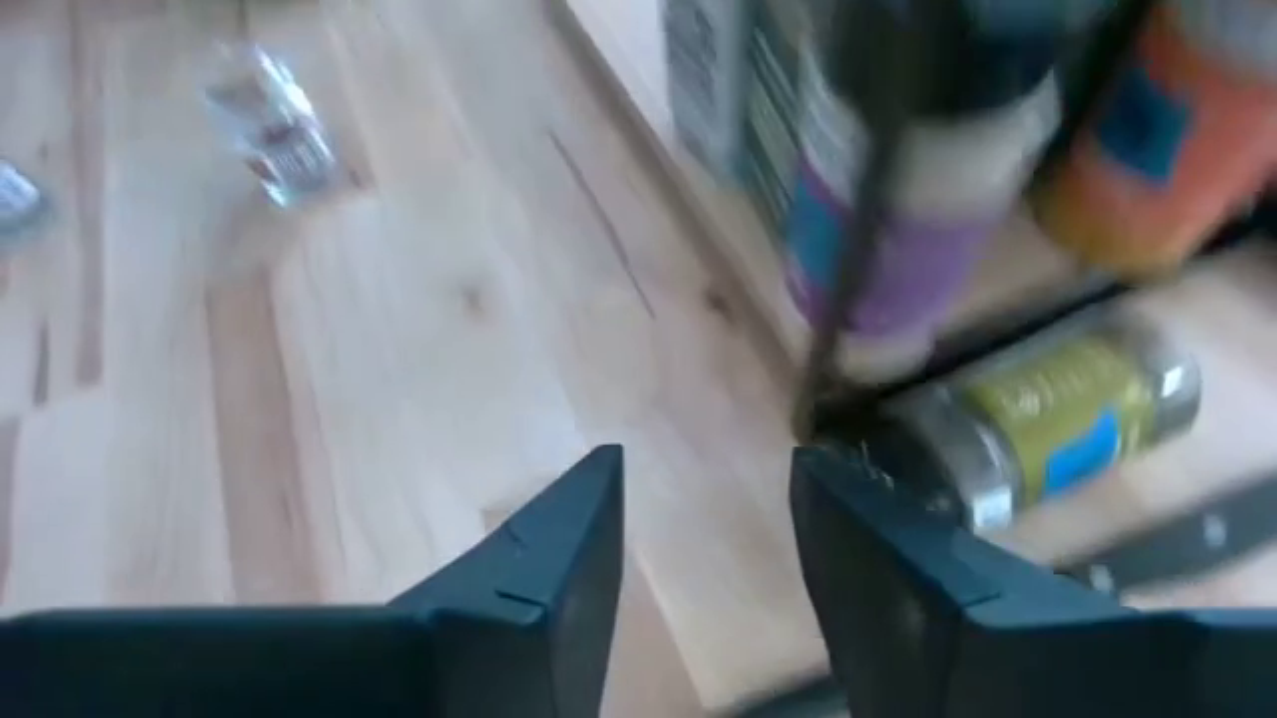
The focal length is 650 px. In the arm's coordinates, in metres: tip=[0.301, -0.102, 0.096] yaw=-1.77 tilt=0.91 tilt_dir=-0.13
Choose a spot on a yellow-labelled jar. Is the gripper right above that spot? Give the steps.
Yellow-labelled jar: pixel (1058, 427)
Spot straight below the gripper: (719, 603)
Gap right in the picture ≈ 0.098 m
Gap up in the picture ≈ 0.038 m
Picture right, in the arm's axes = (cos(yaw), sin(yaw)) = (cos(-1.77), sin(-1.77)) = (-0.198, -0.980)
Picture up, in the arm's axes = (-sin(yaw), cos(yaw)) = (0.980, -0.198)
Move = gap right * picture right + gap up * picture up = 0.098 * (-0.198, -0.980) + 0.038 * (0.980, -0.198) = (0.018, -0.104) m
Target = tip + move = (0.301, -0.102) + (0.018, -0.104) = (0.319, -0.206) m
Distance to move = sqrt(0.018^2 + (-0.104)^2) = 0.106 m
Lined up (within 0.02 m)? 0.106 >= 0.02, so no
